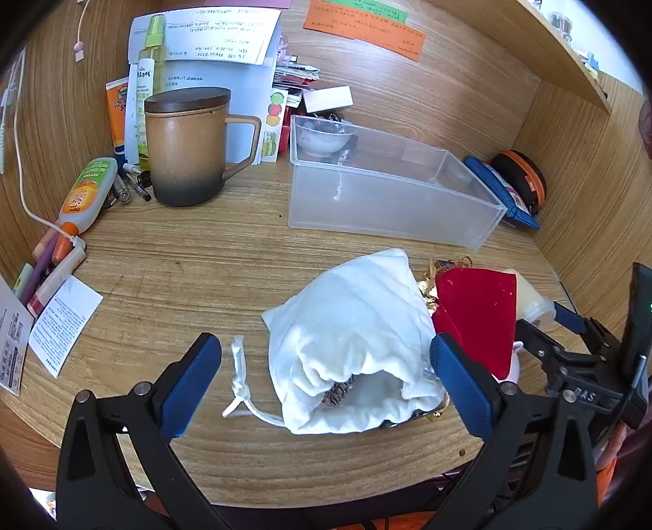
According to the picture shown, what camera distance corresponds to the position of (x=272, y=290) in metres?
0.188

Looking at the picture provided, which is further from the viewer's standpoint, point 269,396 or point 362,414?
point 269,396

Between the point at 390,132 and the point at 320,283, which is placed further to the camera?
the point at 390,132

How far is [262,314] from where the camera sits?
17.1 centimetres

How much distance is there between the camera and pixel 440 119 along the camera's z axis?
0.408m

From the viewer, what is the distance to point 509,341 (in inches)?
4.96

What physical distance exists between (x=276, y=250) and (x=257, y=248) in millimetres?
17

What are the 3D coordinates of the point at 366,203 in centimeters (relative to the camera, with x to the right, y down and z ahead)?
(3.7, -5.7, 22.8)

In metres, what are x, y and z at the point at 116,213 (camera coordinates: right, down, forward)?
(-0.228, -0.055, 0.197)

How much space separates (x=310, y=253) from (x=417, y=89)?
39.0 centimetres

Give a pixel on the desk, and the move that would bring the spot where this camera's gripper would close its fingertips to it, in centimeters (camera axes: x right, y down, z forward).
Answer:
(183, 261), offset (-11.9, -3.7, 5.4)

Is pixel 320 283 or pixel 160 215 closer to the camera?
pixel 320 283

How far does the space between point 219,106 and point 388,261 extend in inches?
7.58

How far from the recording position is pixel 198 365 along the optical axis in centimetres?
8.1

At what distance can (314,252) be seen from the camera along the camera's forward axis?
0.227 metres

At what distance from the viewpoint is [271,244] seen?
0.221m

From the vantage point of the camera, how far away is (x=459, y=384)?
0.075m

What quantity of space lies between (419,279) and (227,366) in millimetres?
186
